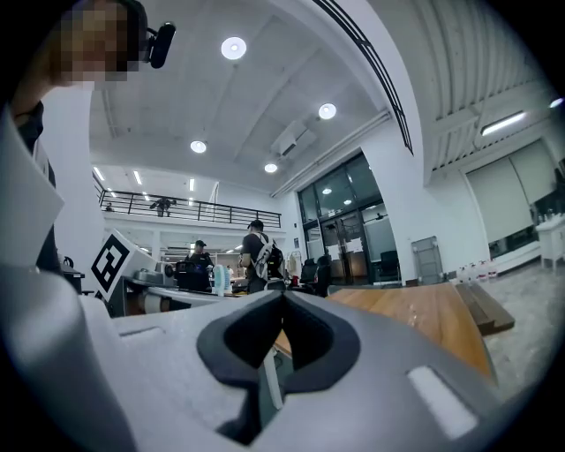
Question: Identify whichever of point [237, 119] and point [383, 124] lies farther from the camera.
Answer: point [237, 119]

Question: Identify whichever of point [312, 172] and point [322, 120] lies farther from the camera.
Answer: point [312, 172]

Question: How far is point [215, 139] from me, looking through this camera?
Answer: 4.6m

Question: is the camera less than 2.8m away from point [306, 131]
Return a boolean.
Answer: false

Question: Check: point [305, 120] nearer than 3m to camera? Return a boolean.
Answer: false

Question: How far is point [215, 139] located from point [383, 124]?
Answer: 6.3m

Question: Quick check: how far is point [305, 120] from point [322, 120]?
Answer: 0.7m

